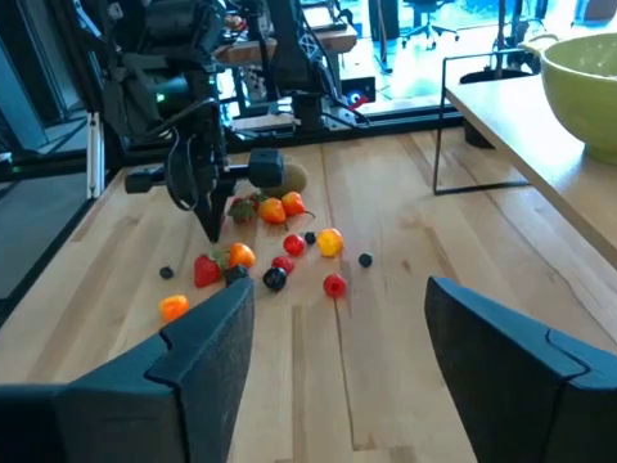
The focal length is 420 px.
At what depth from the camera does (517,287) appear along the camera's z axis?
0.410m

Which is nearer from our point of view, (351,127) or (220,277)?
(220,277)

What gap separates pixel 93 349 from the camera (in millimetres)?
406

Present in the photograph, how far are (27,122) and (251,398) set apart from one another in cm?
384.5

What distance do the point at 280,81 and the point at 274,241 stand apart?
0.316 m

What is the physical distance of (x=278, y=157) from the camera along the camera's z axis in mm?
494

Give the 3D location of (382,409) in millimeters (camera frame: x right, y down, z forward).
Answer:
(57, 137, 321)

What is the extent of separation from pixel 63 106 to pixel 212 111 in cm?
372.9

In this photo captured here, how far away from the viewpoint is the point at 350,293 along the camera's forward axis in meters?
0.430

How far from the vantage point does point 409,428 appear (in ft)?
1.001

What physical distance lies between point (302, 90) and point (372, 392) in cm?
52.8

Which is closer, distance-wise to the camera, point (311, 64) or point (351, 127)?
point (311, 64)

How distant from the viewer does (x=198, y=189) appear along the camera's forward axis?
0.446 meters

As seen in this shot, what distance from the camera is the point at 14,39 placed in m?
3.158

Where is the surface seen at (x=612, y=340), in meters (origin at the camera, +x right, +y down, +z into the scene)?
(0.257, 0.092, 0.348)

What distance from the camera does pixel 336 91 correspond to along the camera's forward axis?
2.487ft

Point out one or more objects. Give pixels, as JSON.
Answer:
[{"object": "brown kiwi", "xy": [292, 176]}]

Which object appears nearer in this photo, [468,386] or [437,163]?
[468,386]
